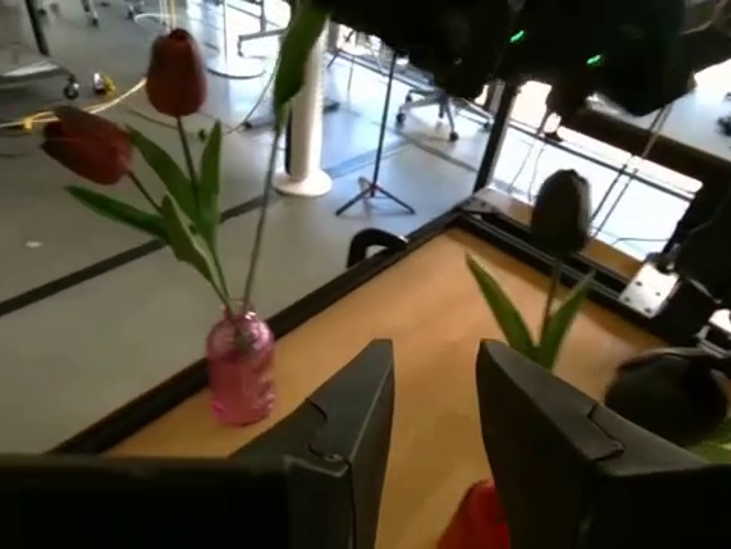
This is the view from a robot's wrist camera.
the pink vase at pixel (241, 366) lateral displacement (cm; positive means right)	-14.2
the pink vase at pixel (241, 366) distance from viewpoint (cm)	43.6
